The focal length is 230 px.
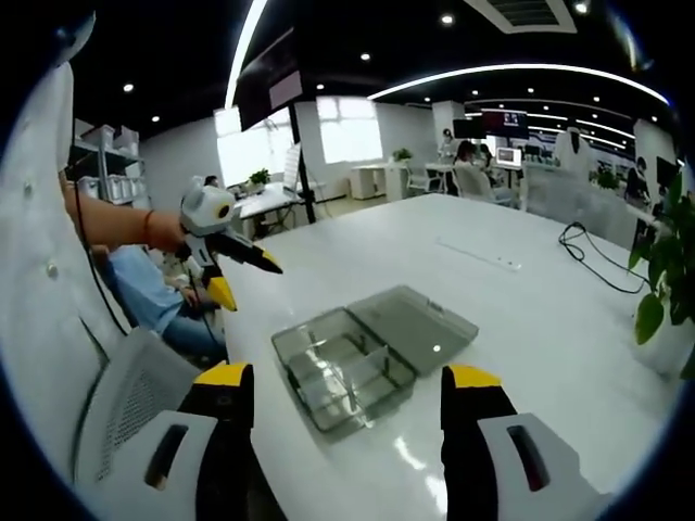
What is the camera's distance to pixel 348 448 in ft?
0.586

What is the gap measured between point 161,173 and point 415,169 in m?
5.113

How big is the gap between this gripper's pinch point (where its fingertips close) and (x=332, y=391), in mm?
152

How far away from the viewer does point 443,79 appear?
11.839 ft

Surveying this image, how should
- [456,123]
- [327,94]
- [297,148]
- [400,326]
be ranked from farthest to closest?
[327,94] → [456,123] → [297,148] → [400,326]

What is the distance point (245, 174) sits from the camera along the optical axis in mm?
4340

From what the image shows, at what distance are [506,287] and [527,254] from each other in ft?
0.659

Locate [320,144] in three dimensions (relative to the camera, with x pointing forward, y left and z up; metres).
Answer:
(4.789, 0.639, 2.795)

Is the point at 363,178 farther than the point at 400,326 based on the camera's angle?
Yes

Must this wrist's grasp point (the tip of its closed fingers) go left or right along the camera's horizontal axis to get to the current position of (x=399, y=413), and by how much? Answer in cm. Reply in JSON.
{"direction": "right", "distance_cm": 5.2}

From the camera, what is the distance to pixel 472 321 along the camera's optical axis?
1.039 feet

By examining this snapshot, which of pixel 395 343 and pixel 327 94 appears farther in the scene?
pixel 327 94

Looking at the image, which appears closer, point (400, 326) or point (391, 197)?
point (400, 326)

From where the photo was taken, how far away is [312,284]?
1.601 feet

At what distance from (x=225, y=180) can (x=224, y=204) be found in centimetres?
493.1

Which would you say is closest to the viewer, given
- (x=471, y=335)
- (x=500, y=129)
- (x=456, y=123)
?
(x=471, y=335)

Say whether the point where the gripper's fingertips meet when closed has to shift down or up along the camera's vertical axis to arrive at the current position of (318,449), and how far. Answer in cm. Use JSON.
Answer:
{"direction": "down", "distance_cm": 12.9}

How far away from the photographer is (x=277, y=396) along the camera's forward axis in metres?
0.245

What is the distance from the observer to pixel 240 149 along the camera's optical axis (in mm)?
4119

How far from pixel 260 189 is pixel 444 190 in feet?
9.243

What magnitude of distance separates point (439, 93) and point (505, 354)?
6413mm

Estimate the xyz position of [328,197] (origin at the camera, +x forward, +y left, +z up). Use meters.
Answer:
(5.236, 0.470, 1.610)

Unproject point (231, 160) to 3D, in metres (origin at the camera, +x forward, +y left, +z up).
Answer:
(4.113, 2.506, 2.264)

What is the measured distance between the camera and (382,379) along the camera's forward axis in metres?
0.256

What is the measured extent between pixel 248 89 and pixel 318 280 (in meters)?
1.113

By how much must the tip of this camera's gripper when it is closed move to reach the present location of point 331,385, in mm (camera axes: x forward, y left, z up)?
(114, 23, -78)

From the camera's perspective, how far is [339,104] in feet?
15.159
